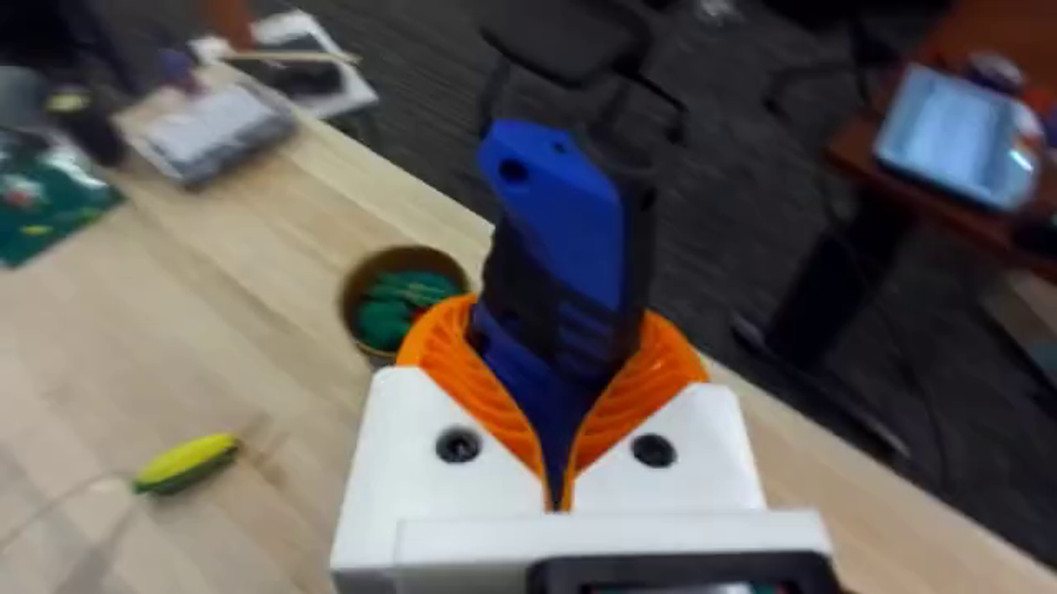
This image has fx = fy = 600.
narrower than 1 inch, the yellow vegetable?
=> No.
What distance separates the blue screwdriver from the camera, in inches?
=> 6.1 inches.
What distance is there between the blue screwdriver at (554, 233) and the bucket at (367, 268), in inches?
=> 21.3 inches.
How far away from the viewer does the bucket sit, in inches?
=> 26.0 inches.
Tell me the distance between the camera and the yellow vegetable. Give it in inches.
=> 22.7 inches.
